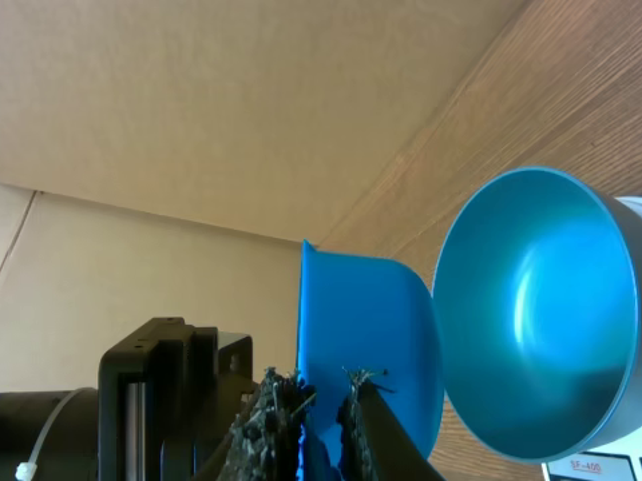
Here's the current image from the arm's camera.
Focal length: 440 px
Which is closer to where the photo was taken from, pixel column 448, row 185 or pixel column 583, row 152? Return JSON. -> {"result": "pixel column 583, row 152"}
Work out how far pixel column 88, row 271 is from the camera's viewpoint. Measure in mm. Return JSON. -> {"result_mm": 928}
What's the distance from my viewpoint to pixel column 528, row 219, in mm? Return JSON. -> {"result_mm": 295}
Is distance camera to pixel column 298, row 88 smaller than 300 mm? Return JSON. -> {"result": false}
Which of the two, pixel column 617, row 325 or pixel column 210, row 254, is further from the camera? Return JSON. -> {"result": "pixel column 210, row 254"}
